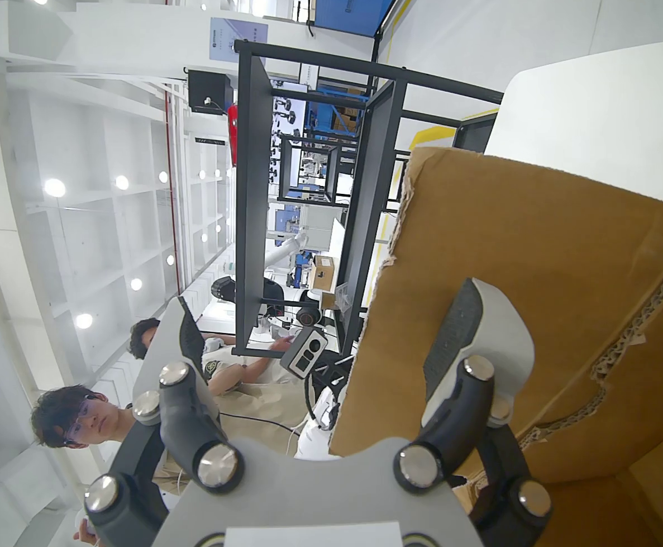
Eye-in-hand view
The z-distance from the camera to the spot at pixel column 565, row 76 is 31.5 centimeters.
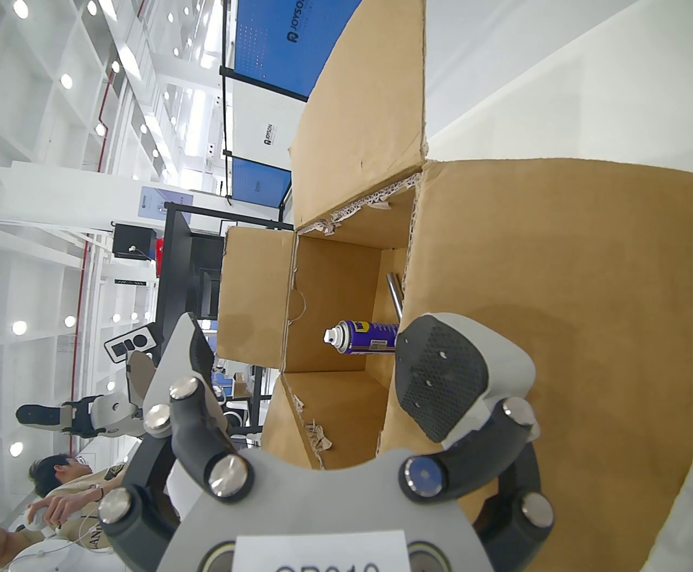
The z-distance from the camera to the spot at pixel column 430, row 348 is 9.2 centimeters.
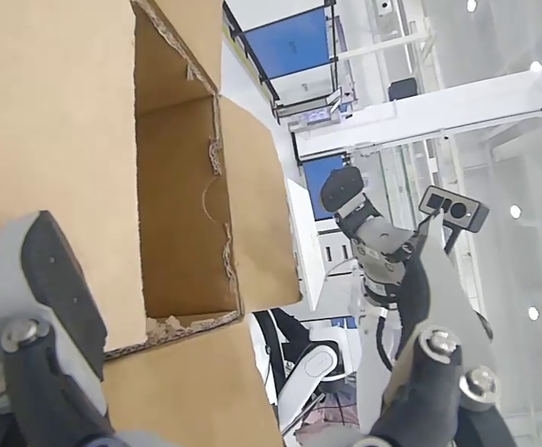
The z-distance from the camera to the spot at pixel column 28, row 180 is 12.1 centimeters.
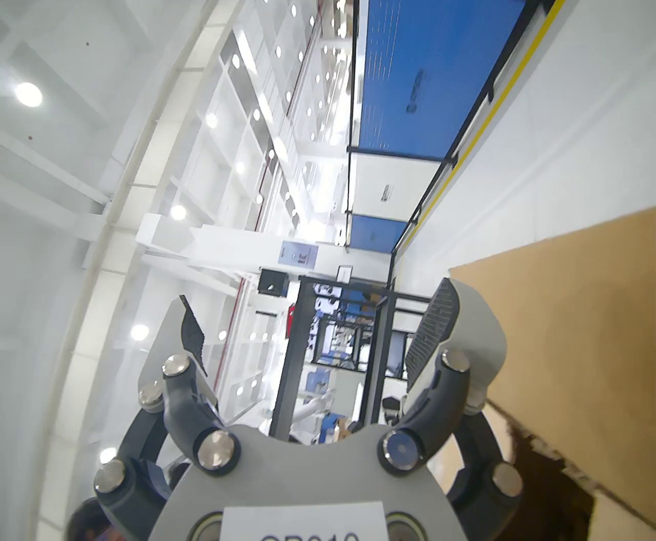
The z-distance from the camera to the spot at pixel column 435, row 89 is 186.6 centimeters.
